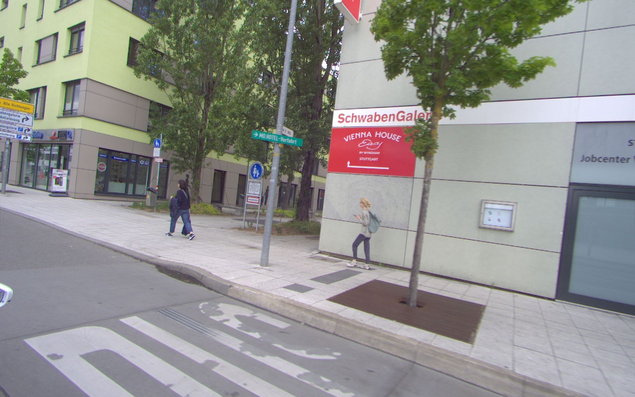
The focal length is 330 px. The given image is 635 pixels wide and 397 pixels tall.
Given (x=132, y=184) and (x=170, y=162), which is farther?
(x=132, y=184)

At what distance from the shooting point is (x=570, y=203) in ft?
20.7

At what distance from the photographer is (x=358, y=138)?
869 cm

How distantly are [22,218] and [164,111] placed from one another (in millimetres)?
13104

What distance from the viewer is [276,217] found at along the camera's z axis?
946 inches

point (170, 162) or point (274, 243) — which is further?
point (170, 162)

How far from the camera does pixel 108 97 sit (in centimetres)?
1796

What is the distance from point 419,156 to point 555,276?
3873mm

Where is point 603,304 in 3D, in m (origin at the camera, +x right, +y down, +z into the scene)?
(5.22, 1.72, 6.00)

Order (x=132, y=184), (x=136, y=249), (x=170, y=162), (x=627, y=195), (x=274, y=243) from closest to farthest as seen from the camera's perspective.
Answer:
(x=627, y=195) → (x=136, y=249) → (x=274, y=243) → (x=170, y=162) → (x=132, y=184)

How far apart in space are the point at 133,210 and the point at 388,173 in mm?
13585

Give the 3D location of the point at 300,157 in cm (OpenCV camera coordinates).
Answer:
(-85, -221, 1497)

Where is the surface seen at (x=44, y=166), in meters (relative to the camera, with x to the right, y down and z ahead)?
(-16.91, -2.44, 20.11)

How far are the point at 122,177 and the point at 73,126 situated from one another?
18.0ft

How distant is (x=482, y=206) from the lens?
7.08 m

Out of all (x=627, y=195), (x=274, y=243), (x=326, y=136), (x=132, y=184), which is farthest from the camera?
(x=132, y=184)

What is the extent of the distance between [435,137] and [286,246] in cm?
606

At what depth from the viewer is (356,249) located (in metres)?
7.43

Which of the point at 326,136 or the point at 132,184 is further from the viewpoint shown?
the point at 132,184

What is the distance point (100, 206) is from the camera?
16486mm

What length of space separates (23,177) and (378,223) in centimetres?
2550

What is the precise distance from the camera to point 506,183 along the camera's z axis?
6853 mm

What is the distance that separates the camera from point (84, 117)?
17078 millimetres
